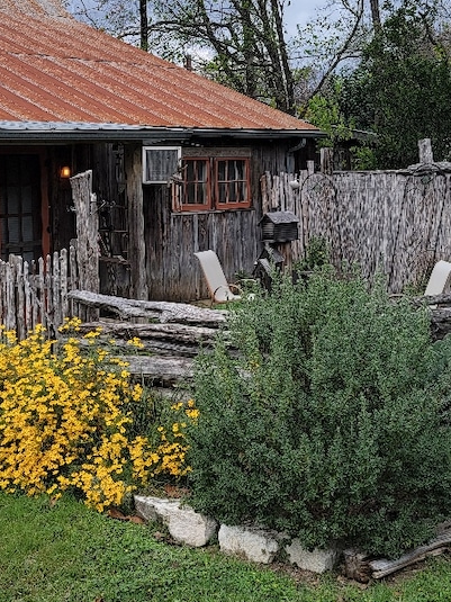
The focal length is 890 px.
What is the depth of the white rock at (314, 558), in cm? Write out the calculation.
Opposite edges: (284, 549), (337, 561)
Real size: about 26.7 cm
Apparent size = sqrt((337 - 284)^2 + (561 - 549)^2) = 54 px
Distance from the camera = focal length * real size / apparent size = 890 * 26.7 / 54 = 440.1 cm
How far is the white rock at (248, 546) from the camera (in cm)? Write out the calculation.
Opposite edges: (217, 535), (279, 551)
Real size: about 33.2 cm
Apparent size = sqrt((279 - 217)^2 + (551 - 535)^2) = 64 px
Distance from the camera = focal length * real size / apparent size = 890 * 33.2 / 64 = 461.7 cm
